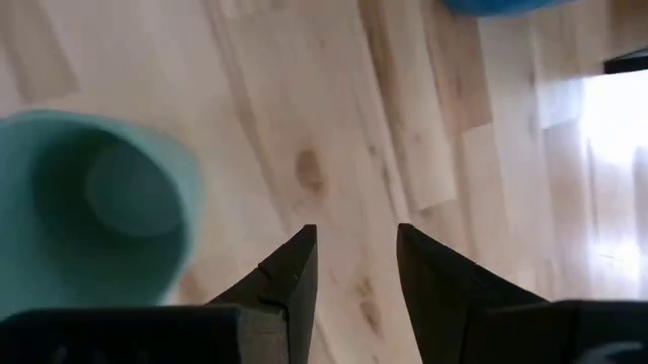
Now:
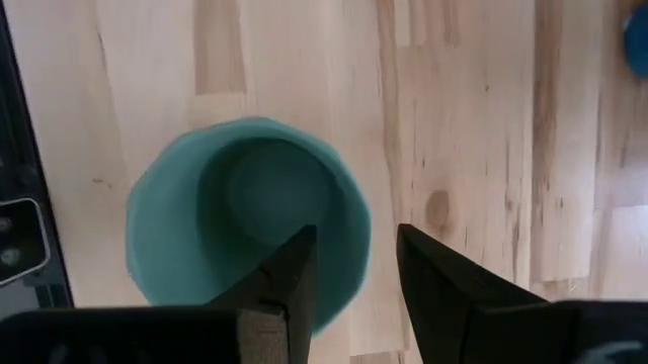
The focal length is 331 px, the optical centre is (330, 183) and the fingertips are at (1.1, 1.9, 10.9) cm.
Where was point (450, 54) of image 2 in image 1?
[278, 17]
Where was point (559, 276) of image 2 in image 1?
[432, 202]
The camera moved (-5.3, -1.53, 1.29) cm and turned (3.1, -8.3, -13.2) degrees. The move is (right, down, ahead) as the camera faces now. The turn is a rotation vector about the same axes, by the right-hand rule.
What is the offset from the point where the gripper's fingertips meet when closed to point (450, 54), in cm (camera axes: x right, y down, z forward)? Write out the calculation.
Match in image 1: (278, 17)
Lens distortion: small
Corrected for the turn = (278, 17) rotated by (-3.1, 8.3, 13.2) degrees = (363, 38)
Disparity in x = 363 − 450 = -87 px
Pixels from centre = 363 − 330 = 33 px
Depth = (focal length × move right − pixels from centre × move ahead) / disparity = (331 × (-5.3) − 33 × 1.29) / (-87) = (-1754.3 − 42.57) / (-87) = -1796.87 / (-87) = 20.7 cm
Right of the camera ≈ 7.5 cm
Down from the camera ≈ -8.2 cm
Offset = (right, down, depth) − fingertips = (7.5, -8.2, 20.7) − (1.1, 1.9, 10.9) = (6.4, -10.1, 9.8) cm
Between the fingers? no
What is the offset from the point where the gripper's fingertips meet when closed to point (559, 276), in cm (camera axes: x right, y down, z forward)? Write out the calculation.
Match in image 1: (432, 202)
Lens distortion: small
Corrected for the turn = (432, 202) rotated by (-3.1, 8.3, 13.2) degrees = (478, 252)
Disparity in x = 478 − 559 = -81 px
Pixels from centre = 478 − 330 = 148 px
Depth = (focal length × move right − pixels from centre × move ahead) / disparity = (331 × (-5.3) − 148 × 1.29) / (-81) = (-1754.3 − 190.92) / (-81) = -1945.22 / (-81) = 24.0 cm
Right of the camera ≈ 16.8 cm
Down from the camera ≈ 6.8 cm
Offset = (right, down, depth) − fingertips = (16.8, 6.8, 24.0) − (1.1, 1.9, 10.9) = (15.7, 4.9, 13.1) cm
Between the fingers? no
